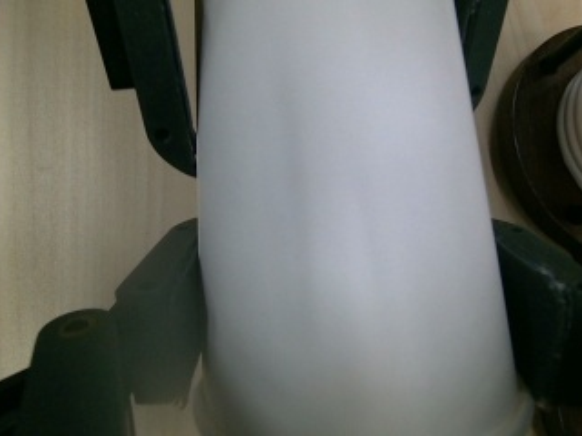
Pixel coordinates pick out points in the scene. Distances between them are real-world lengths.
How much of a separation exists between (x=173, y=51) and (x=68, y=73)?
0.111 metres

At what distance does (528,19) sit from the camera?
0.584 ft

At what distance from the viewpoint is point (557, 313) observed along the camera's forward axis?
0.059 metres

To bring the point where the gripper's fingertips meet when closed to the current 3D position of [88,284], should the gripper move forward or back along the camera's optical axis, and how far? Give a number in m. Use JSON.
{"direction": "forward", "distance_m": 0.033}

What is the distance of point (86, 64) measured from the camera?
6.21 inches

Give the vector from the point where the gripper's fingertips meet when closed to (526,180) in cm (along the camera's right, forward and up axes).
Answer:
(8.0, 4.1, 2.1)

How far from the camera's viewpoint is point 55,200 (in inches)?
5.85

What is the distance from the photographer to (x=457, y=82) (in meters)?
0.064

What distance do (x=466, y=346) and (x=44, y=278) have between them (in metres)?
0.143

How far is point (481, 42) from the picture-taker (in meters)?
0.076

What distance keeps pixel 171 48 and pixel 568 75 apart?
17.0 centimetres

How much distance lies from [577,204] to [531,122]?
1.48 inches

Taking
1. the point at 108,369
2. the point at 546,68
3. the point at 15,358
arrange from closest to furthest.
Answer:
the point at 108,369, the point at 15,358, the point at 546,68

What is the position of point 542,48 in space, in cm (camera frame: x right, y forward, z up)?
(10.8, 16.3, 7.3)

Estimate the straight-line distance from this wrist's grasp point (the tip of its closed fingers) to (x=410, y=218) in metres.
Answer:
0.055

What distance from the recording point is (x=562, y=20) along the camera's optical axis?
18.0cm

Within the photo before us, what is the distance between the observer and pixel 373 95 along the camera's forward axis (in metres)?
0.057

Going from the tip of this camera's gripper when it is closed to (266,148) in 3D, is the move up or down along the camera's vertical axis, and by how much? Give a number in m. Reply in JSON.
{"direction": "up", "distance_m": 0.017}

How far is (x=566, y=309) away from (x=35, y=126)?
174 mm

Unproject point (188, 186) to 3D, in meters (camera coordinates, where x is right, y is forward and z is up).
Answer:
(-0.039, 0.153, 0.012)

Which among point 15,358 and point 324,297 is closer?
point 324,297

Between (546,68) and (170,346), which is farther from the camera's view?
(546,68)

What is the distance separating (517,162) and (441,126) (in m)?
0.117

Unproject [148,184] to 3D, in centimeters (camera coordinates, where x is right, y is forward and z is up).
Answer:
(-5.4, 15.2, 1.3)

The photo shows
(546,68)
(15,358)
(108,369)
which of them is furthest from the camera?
(546,68)

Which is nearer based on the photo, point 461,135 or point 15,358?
point 461,135

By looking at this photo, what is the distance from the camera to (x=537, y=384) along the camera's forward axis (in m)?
0.065
